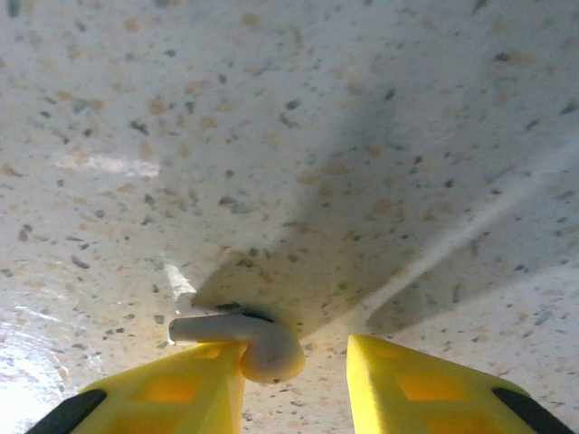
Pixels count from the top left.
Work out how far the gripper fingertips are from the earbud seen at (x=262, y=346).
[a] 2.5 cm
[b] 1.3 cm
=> [b] 1.3 cm
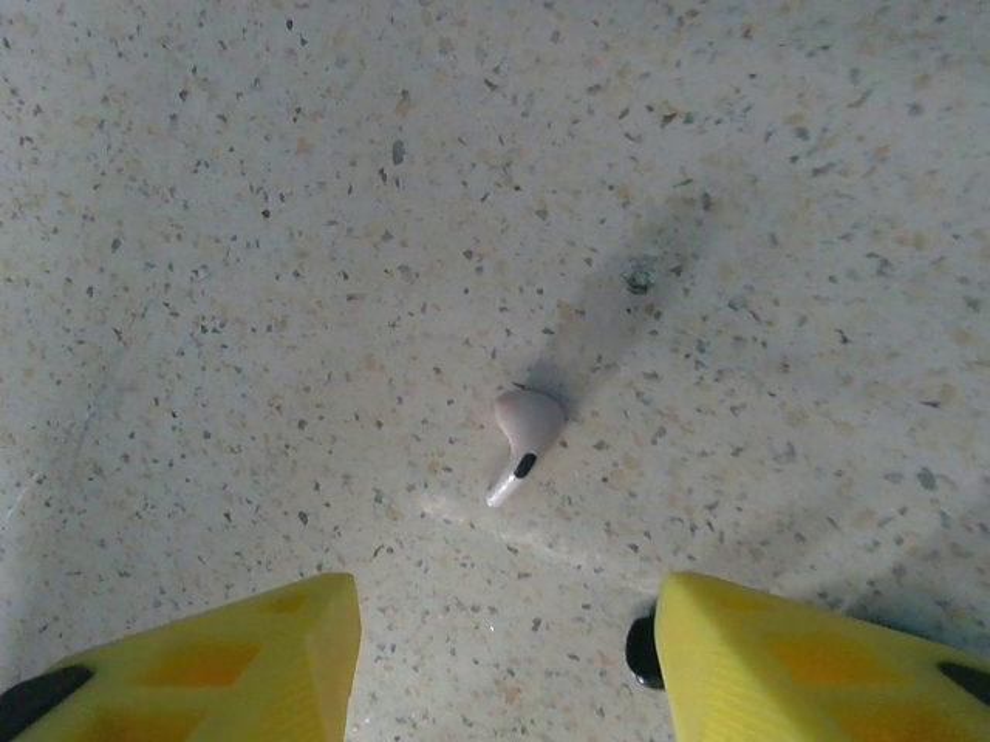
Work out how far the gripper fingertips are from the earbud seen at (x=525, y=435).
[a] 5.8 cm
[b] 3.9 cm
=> [a] 5.8 cm
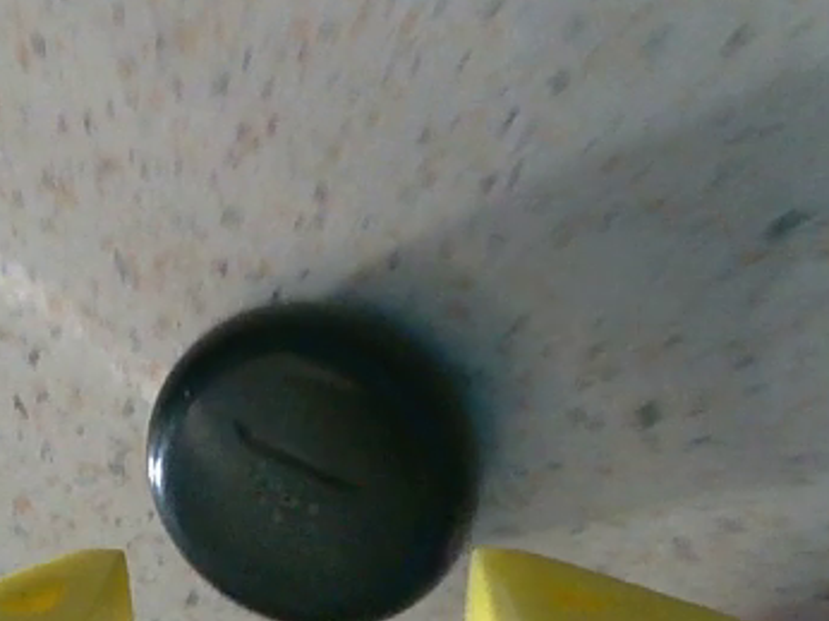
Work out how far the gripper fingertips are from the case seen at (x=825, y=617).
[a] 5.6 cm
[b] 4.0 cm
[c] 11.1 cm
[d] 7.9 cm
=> [d] 7.9 cm
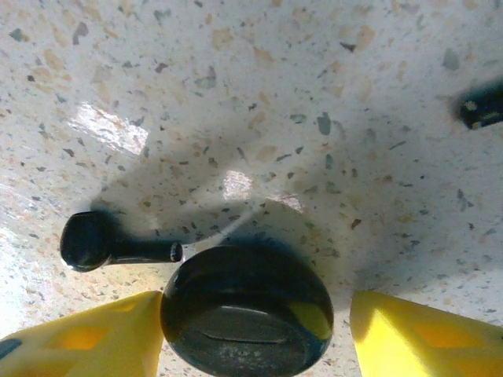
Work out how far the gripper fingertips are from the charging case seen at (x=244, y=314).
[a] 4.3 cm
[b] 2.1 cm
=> [b] 2.1 cm
